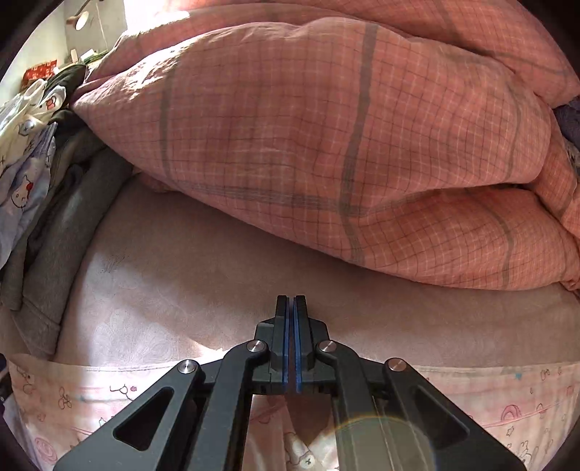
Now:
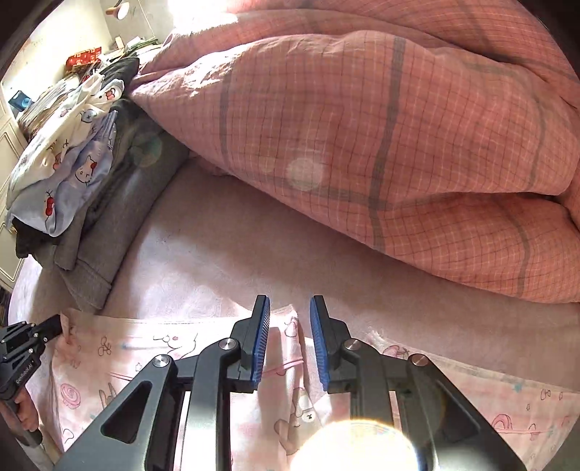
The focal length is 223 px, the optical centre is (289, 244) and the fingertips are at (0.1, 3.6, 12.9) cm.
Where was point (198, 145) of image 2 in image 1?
[136, 155]
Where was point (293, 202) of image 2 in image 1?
[248, 215]
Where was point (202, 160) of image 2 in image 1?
[144, 176]
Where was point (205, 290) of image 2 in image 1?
[158, 328]
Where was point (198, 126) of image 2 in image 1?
[137, 133]
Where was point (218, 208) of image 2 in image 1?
[162, 231]
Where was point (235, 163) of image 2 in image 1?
[178, 173]
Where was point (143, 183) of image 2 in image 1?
[83, 207]
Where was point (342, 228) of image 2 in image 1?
[311, 242]
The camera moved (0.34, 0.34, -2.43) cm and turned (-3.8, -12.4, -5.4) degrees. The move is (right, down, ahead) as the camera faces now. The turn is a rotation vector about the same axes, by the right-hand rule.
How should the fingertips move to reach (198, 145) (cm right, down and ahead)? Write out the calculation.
Same point in image 1: (136, 155)
Lens distortion: too large to triangulate
Estimated depth: about 15.8 cm
Right of the camera: about -7.5 cm
Down from the camera: about -8.1 cm
Offset = (right, down, depth) - fingertips = (-7.5, -8.1, 15.8) - (0.1, 3.6, 12.9) = (-7.6, -11.7, 2.9) cm
Would closing now pinch that exact spot? no
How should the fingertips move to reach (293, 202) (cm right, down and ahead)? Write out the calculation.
Same point in image 1: (248, 215)
Lens distortion: small
With the camera's turn undone = (248, 215) rotated by (3.8, 12.4, 5.4) degrees = (300, 199)
Disparity in x = 300 - 293 = 7 px, too small to triangulate
Estimated depth: about 14.4 cm
Right of the camera = (x - centre x) * depth / focal length = (293 - 289) * 14.4 / 223 = 0.3 cm
Down from the camera = (y - centre y) * depth / focal length = (202 - 244) * 14.4 / 223 = -2.7 cm
Offset = (right, down, depth) - fingertips = (0.3, -2.7, 14.4) - (0.1, 3.6, 12.9) = (0.2, -6.3, 1.5) cm
Would closing now pinch that exact spot? no
